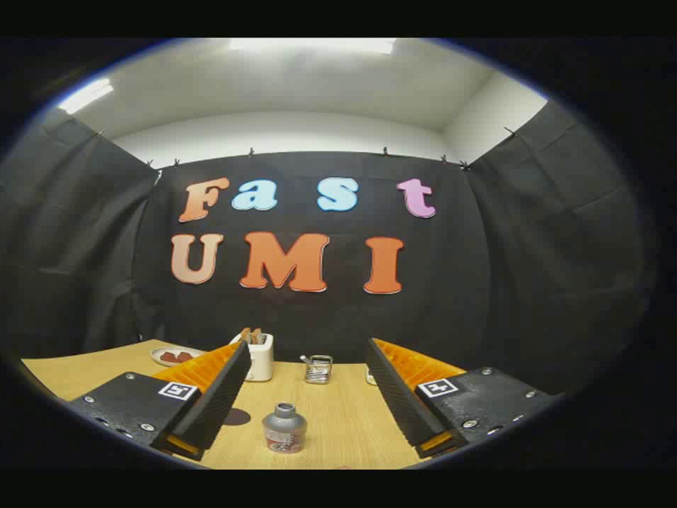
the wooden table at pixel (337, 416) depth: 18 inches
the small grey bottle at pixel (284, 427) → the dark round coaster at pixel (236, 417) length: 9 inches
range to the surface at (448, 305): 39 inches
nearer to lens (the small grey bottle at pixel (284, 427) / the white holder at pixel (259, 356)): The small grey bottle
direct distance the wooden table at pixel (337, 416)–the white holder at pixel (259, 356): 12 inches
